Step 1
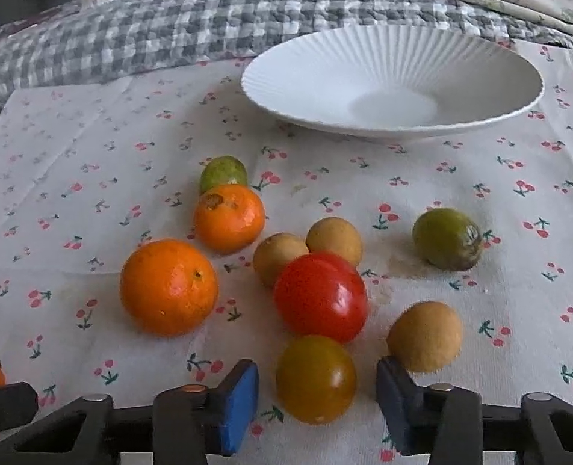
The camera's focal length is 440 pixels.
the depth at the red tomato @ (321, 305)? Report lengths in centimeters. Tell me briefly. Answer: About 16.3 cm.
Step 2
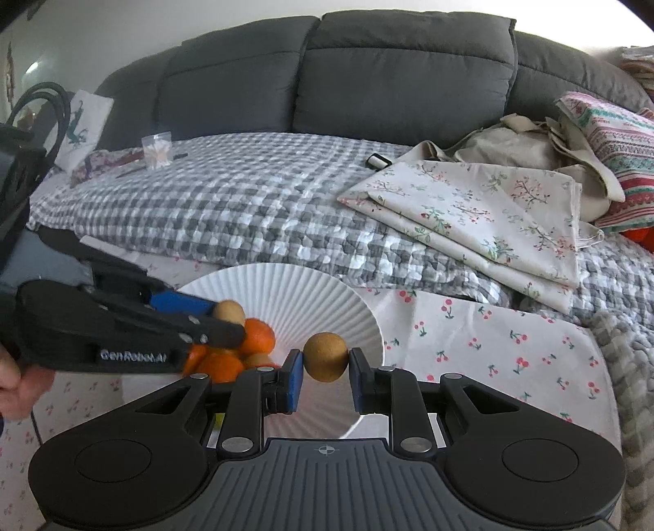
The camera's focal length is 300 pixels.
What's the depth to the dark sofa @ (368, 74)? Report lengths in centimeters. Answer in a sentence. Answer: It's roughly 64.0 cm from the lens.
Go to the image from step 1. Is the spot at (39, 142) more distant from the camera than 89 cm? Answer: no
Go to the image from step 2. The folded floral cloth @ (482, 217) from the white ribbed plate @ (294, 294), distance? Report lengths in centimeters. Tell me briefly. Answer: 25.8 cm
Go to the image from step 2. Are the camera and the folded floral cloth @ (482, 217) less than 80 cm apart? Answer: yes
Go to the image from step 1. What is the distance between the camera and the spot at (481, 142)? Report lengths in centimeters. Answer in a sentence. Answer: It's about 27.8 cm away.
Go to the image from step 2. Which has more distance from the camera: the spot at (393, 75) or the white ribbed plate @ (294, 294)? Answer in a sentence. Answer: The spot at (393, 75) lies farther out.
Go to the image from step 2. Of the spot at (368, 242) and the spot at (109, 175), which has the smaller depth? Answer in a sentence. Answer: The spot at (368, 242) sits closer.
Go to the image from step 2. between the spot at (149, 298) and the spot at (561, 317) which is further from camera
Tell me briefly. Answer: Looks like the spot at (561, 317).
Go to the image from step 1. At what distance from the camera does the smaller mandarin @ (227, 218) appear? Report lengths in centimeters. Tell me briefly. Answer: Estimated at 21.3 cm.
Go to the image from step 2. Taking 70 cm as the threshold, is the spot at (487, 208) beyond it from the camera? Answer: no
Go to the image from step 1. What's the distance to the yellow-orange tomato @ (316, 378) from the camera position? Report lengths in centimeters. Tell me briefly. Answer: Looks like 14.2 cm.
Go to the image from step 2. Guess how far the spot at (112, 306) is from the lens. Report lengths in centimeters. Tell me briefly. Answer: Roughly 11.2 cm.
